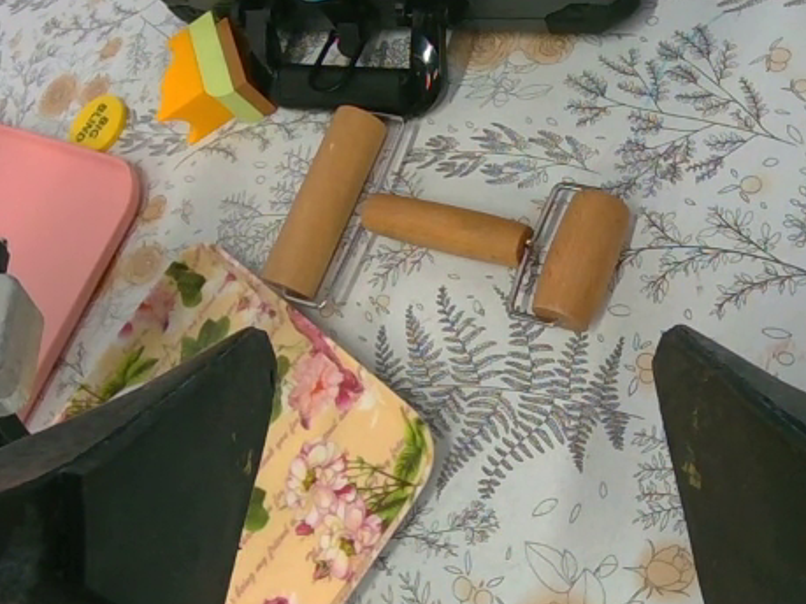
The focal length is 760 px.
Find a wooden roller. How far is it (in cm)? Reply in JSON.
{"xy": [308, 241], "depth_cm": 39.9}
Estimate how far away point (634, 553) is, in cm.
30.2
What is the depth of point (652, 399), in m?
0.323
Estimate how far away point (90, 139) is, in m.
0.539
